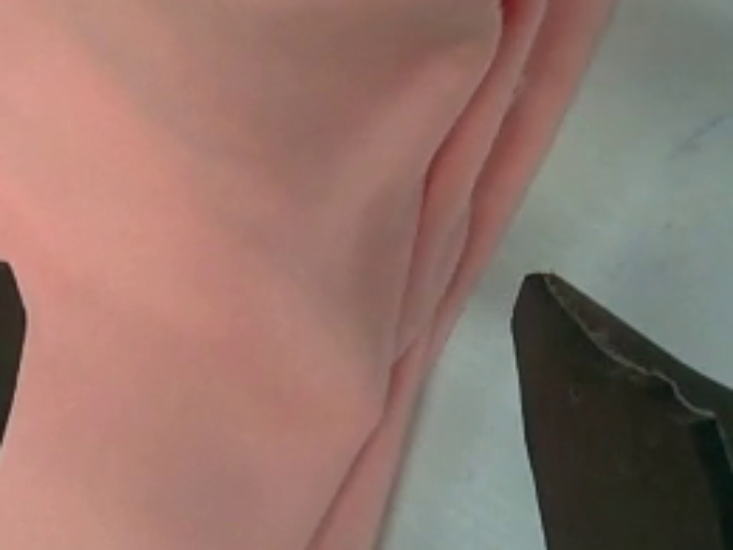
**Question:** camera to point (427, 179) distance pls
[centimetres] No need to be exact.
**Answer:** 18 cm.

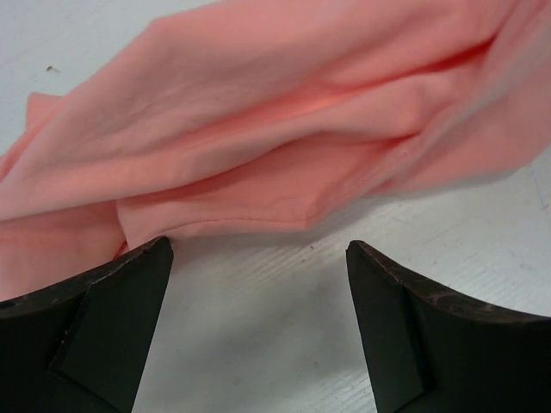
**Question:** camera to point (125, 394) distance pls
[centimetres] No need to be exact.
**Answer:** 11 cm.

